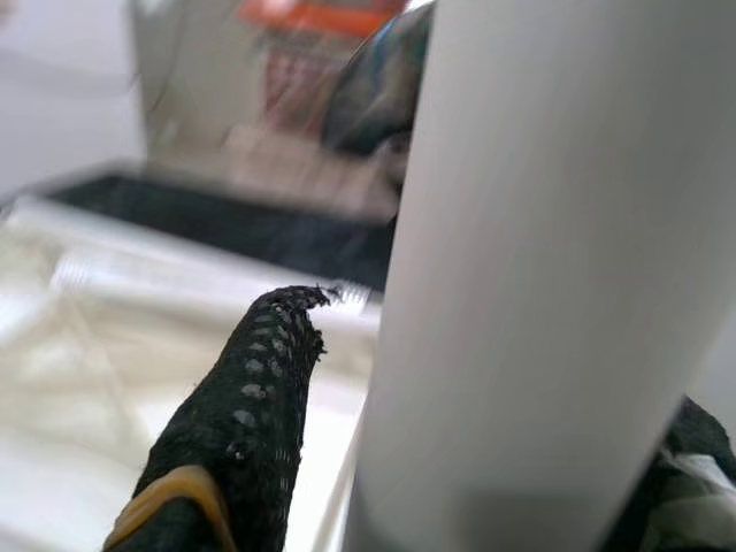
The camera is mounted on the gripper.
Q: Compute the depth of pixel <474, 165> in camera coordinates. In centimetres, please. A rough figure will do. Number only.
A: 5
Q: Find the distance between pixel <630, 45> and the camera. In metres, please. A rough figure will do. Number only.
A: 0.04
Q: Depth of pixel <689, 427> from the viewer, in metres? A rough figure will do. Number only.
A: 0.06
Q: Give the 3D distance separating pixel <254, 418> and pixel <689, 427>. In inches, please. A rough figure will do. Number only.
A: 2
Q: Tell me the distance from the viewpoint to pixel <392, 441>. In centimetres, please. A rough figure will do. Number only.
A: 6
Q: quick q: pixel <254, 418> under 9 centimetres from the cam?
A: yes
